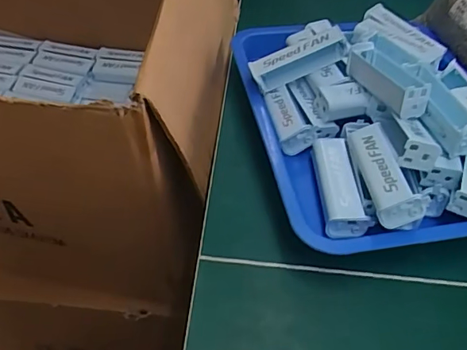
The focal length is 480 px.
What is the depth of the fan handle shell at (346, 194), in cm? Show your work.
Opposite edges: (333, 138), (351, 237)
Physical size ~ 9.3 cm
Apparent size = sqrt((351 - 333)**2 + (237 - 138)**2) = 101 px
Distance = focal length * physical size / apparent size = 480 * 9.3 / 101 = 44.2 cm
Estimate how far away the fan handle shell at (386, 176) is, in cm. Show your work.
Opposite edges: (366, 125), (409, 225)
Physical size ~ 9.5 cm
Apparent size = sqrt((409 - 366)**2 + (225 - 125)**2) = 109 px
Distance = focal length * physical size / apparent size = 480 * 9.5 / 109 = 41.8 cm
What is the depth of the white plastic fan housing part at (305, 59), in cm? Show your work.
Opposite edges: (253, 78), (346, 39)
Physical size ~ 10.5 cm
Apparent size = sqrt((346 - 253)**2 + (78 - 39)**2) = 101 px
Distance = focal length * physical size / apparent size = 480 * 10.5 / 101 = 49.9 cm
